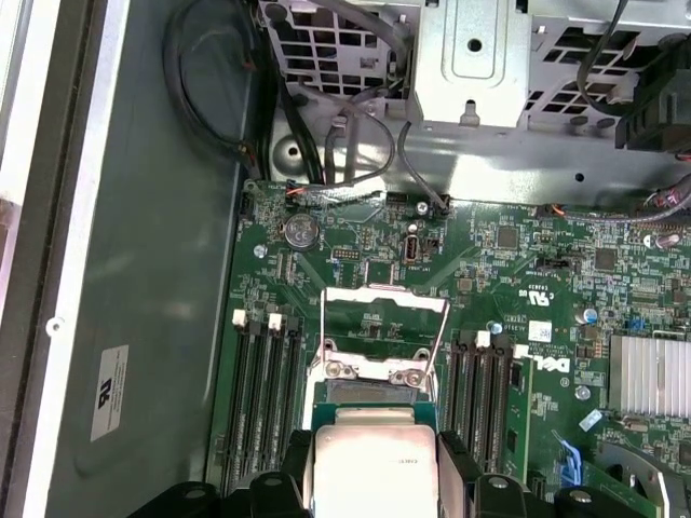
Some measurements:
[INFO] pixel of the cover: (384, 290)
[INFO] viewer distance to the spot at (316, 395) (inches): 9.7
